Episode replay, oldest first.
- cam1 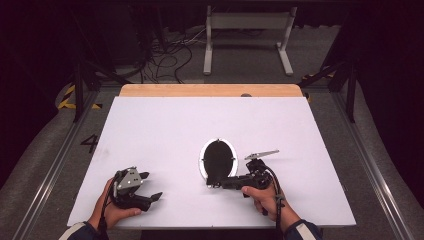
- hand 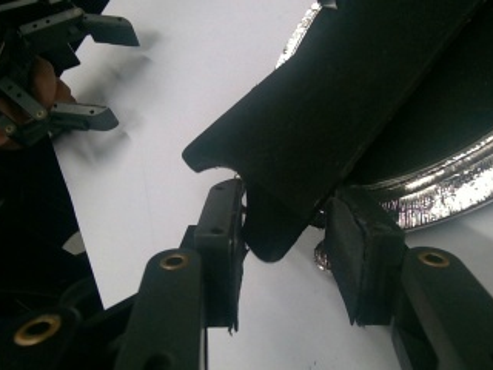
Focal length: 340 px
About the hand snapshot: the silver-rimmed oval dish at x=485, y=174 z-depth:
9.5 cm.
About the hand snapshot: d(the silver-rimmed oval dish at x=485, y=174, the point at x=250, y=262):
9.0 cm.
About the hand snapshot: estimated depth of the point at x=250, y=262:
14.1 cm.
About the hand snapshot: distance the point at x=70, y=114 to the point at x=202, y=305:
22.9 cm.
